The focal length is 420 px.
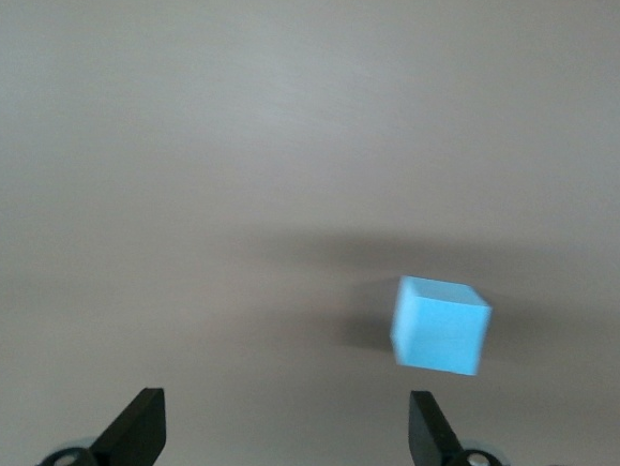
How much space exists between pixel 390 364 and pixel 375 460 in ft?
0.383

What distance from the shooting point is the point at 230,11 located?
36.2 centimetres

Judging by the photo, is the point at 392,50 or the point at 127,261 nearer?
the point at 392,50

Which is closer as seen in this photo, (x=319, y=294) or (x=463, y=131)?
(x=463, y=131)

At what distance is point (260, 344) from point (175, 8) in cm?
32.4

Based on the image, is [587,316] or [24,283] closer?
[587,316]

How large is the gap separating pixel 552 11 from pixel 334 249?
269 mm

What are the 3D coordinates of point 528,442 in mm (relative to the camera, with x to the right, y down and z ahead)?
(224, 215, 414)

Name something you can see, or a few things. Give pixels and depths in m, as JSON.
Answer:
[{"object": "blue block", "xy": [440, 324], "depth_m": 0.306}]

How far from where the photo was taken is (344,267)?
1.317ft

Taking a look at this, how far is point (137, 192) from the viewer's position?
15.86 inches

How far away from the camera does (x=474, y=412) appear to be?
412 mm

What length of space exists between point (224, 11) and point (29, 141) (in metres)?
0.225

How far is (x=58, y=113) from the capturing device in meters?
0.393

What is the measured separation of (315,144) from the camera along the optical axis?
1.246 ft

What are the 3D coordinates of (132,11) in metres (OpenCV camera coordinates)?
(-0.157, -0.196, 0.369)

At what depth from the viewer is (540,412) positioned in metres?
0.406

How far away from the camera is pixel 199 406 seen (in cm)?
44.7
